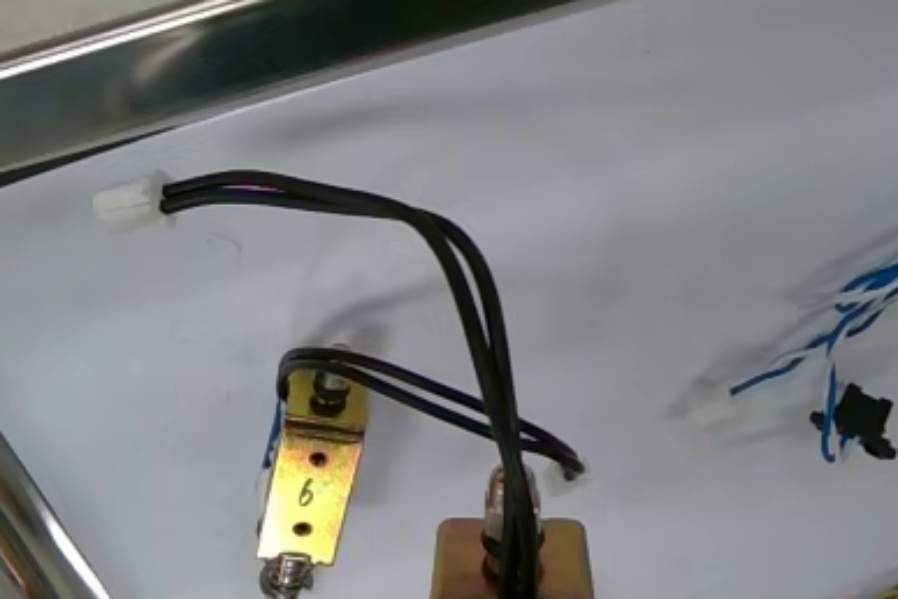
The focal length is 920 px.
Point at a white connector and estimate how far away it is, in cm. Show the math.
Pixel: (126, 205)
Endpoints: (93, 212), (162, 199)
Apparent span = √((162 - 93)² + (212 - 199)²) = 70 px
True span ≈ 1.1 cm
Depth = focal length × true span / apparent span = 920 × 1.1 / 70 = 14.5 cm
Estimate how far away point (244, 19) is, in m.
0.104
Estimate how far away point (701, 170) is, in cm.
15.1
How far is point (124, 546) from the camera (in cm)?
16.7
